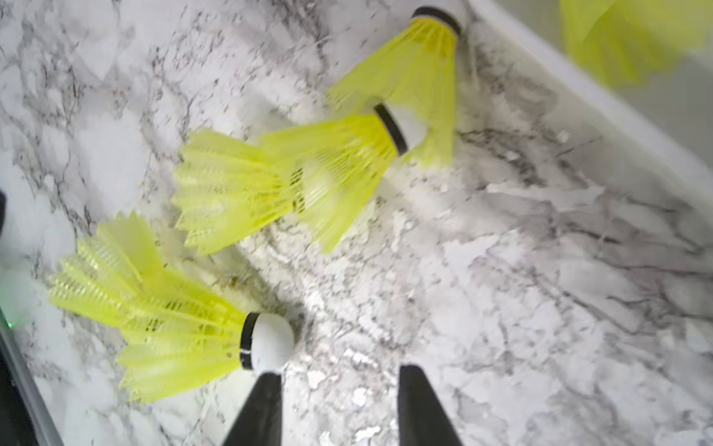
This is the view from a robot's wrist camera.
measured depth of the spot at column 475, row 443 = 21.5 cm
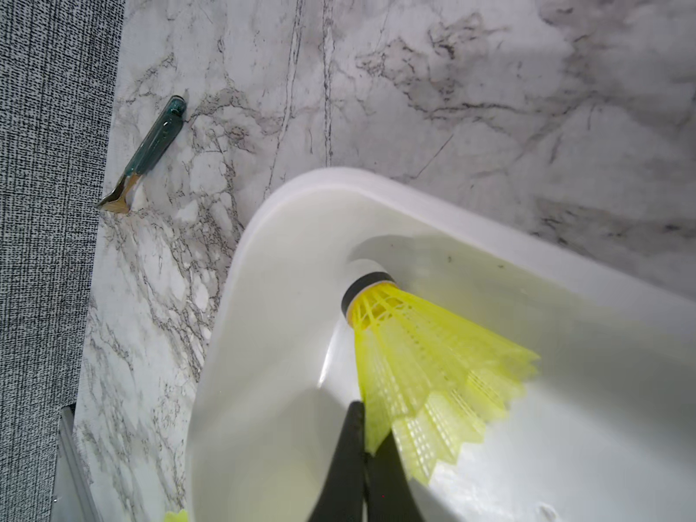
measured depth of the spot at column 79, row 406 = 47.5 cm
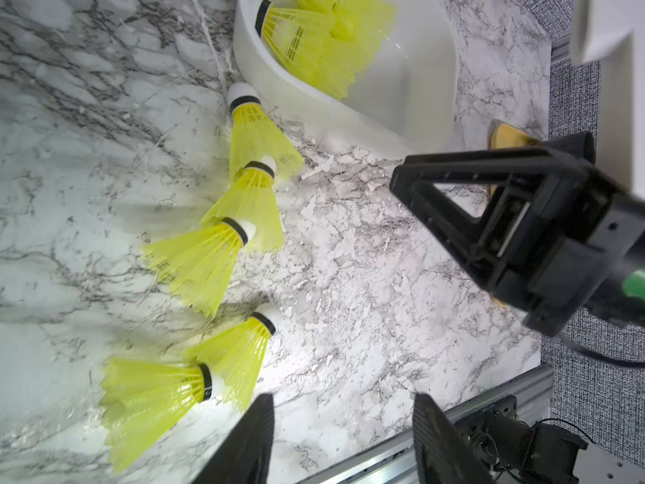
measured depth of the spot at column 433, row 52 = 35.7 cm
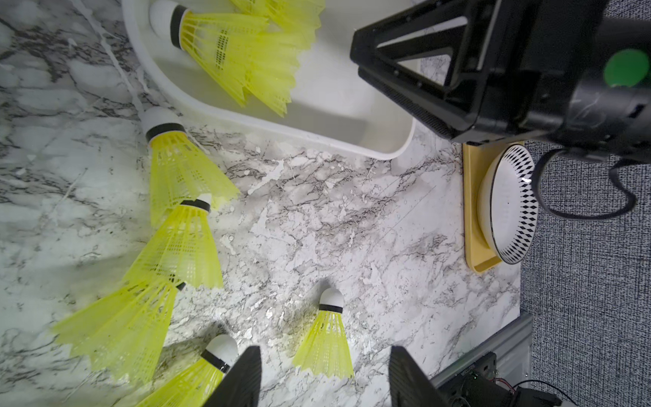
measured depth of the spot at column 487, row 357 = 49.2 cm
